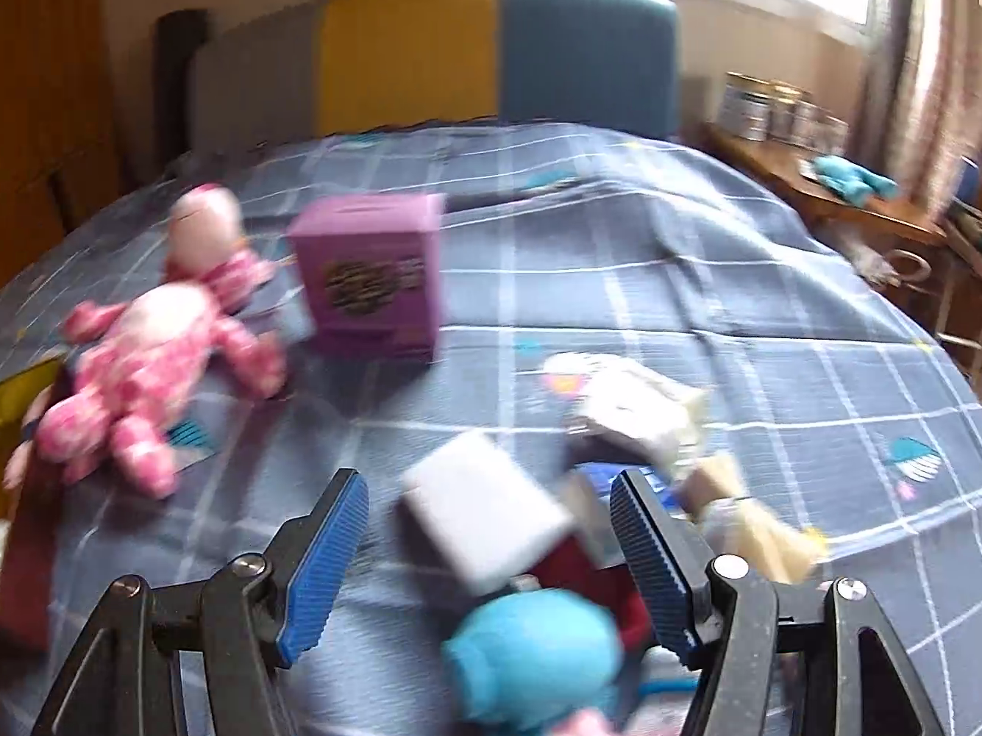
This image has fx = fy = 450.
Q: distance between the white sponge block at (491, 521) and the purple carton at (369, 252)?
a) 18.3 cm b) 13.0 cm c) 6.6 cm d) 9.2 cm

a)

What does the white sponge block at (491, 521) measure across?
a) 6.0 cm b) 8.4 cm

a)

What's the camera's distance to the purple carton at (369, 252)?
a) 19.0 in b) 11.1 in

b)

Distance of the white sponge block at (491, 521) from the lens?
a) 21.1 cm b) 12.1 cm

a)

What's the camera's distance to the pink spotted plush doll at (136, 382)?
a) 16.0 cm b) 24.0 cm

b)

